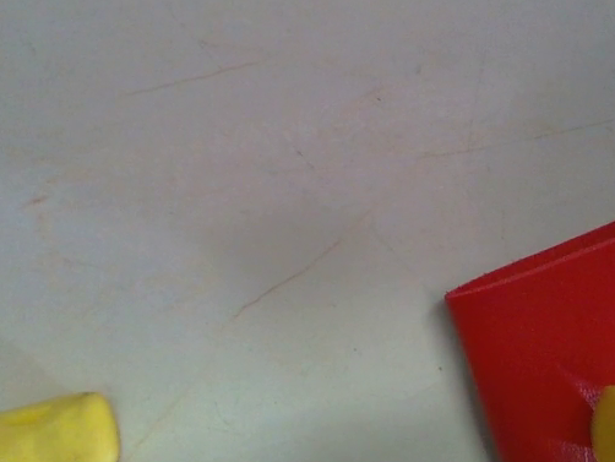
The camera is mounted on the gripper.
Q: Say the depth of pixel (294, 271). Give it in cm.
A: I'd say 10.0cm.
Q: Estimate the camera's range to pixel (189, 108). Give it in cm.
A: Roughly 10.0cm.
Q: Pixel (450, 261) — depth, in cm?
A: That's 10.2cm.
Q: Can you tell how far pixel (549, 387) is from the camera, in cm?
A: 9.5cm or so.
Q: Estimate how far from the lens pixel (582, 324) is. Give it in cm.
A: I'd estimate 9.7cm.
